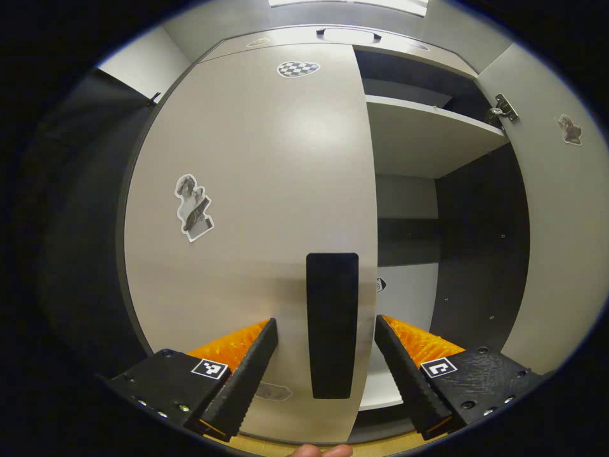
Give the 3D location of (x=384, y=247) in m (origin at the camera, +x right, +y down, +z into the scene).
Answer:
(0.178, 0.049, 0.425)

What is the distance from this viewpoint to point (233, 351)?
88mm

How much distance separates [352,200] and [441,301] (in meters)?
0.443

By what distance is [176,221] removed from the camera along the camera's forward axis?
139 mm

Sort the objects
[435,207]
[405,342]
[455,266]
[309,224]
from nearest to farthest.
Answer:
1. [405,342]
2. [309,224]
3. [455,266]
4. [435,207]

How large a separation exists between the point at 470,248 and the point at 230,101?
0.450 metres

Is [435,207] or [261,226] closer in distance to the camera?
[261,226]

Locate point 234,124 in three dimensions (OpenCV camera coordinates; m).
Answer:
(-0.062, -0.098, 0.144)

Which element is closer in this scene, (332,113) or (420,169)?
(332,113)

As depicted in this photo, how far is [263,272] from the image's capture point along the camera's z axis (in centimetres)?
13.2

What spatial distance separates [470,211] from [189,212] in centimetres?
43.0

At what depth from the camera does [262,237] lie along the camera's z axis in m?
0.134

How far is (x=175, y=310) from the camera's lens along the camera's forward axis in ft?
0.441

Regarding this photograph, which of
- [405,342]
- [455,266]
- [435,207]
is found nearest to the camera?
[405,342]

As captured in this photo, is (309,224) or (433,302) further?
(433,302)

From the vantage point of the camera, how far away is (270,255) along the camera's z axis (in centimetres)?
13.3

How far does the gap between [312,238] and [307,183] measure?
43 millimetres

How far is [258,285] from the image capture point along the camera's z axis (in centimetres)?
13.2

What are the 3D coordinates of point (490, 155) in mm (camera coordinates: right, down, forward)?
(302, -144, 207)

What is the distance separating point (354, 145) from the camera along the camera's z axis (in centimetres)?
13.6

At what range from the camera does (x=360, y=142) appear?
0.136 m

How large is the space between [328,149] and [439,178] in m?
0.406

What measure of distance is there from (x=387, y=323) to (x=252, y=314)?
0.095 metres
